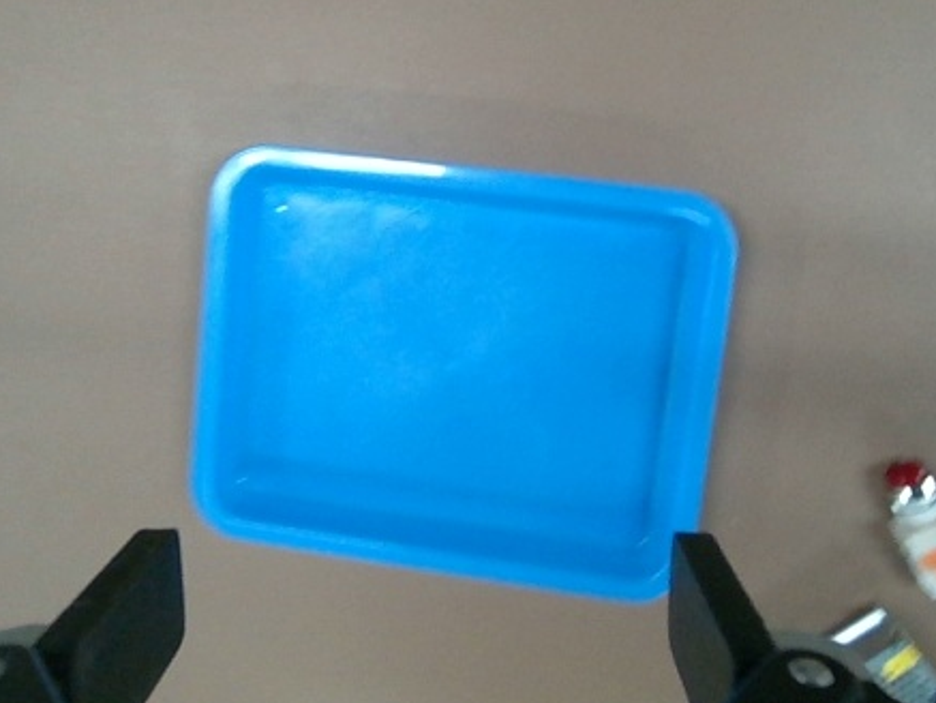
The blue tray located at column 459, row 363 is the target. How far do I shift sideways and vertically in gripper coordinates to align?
0.003 meters to the left, 0.039 meters down
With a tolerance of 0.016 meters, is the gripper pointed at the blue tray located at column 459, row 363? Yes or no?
no
